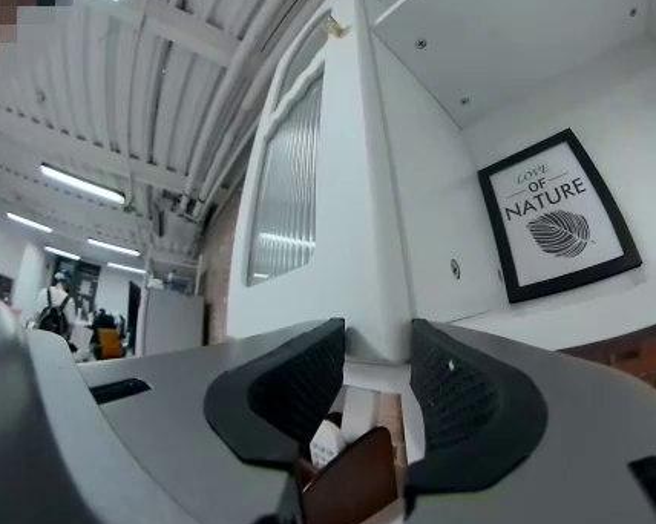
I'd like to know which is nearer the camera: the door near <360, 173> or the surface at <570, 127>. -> door near <360, 173>
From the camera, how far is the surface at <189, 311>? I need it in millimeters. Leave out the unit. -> 2024
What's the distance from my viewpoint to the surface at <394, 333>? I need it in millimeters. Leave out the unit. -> 111
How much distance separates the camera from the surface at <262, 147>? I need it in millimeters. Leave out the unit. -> 347
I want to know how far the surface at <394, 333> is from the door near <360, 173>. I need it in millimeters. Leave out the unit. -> 89
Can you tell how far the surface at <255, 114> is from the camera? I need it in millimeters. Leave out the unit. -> 1390
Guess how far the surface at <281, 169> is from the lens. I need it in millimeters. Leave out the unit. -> 275
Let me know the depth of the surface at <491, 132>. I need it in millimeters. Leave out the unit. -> 264
